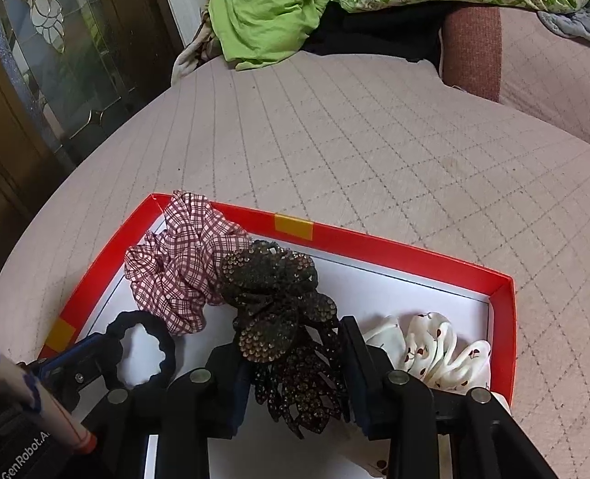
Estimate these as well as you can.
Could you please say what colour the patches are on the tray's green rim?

Yellow, but the rim is red.

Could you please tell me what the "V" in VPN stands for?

Virtual

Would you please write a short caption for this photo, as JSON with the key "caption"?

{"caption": "A robot gripper around a dark, jewelled hair accessory in a tray with scrunchies"}

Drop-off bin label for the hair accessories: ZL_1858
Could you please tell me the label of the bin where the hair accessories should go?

ZL_1858

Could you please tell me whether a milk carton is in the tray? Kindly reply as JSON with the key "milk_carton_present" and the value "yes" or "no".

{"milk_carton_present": "no"}

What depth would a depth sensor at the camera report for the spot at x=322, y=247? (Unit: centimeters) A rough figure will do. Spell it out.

Seventeen centimetres

